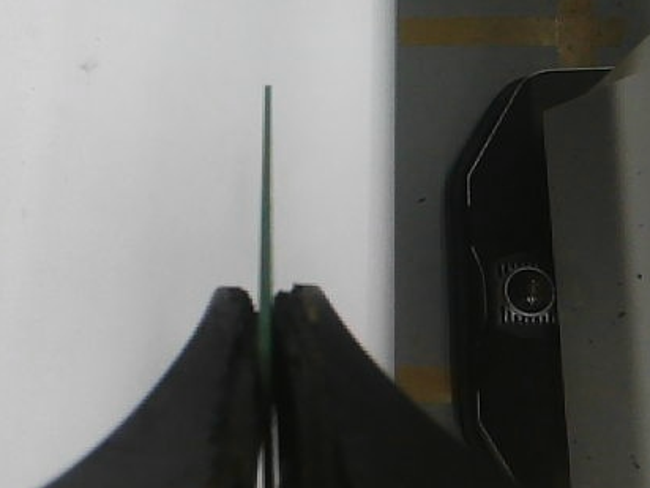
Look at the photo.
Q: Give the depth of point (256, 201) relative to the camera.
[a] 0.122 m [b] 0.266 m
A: [b]
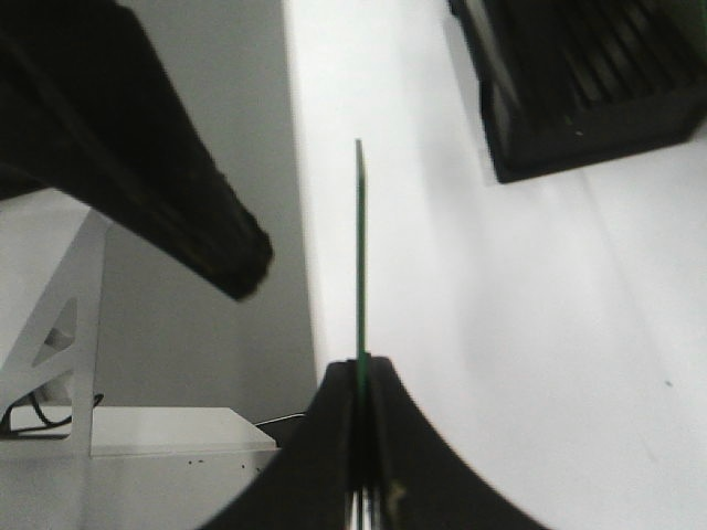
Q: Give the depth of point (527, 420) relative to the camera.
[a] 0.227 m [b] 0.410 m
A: [a]
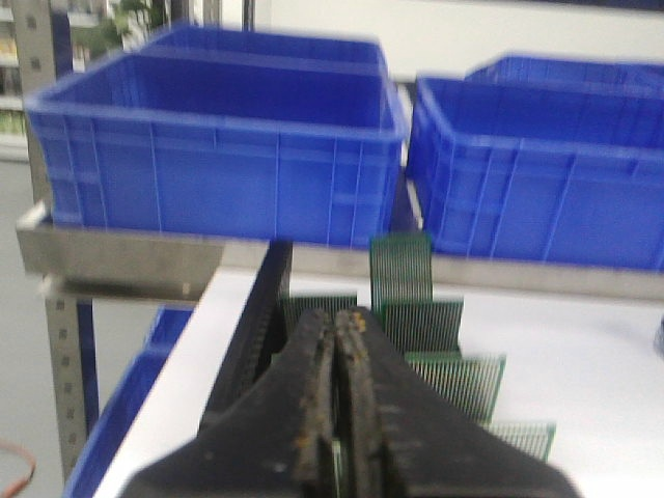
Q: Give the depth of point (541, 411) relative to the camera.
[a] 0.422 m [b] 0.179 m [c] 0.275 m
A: [a]
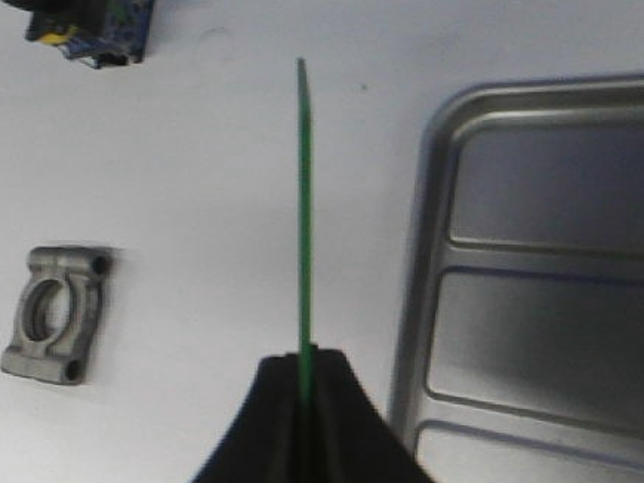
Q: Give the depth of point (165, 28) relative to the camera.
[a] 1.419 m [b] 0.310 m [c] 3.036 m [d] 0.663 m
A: [b]
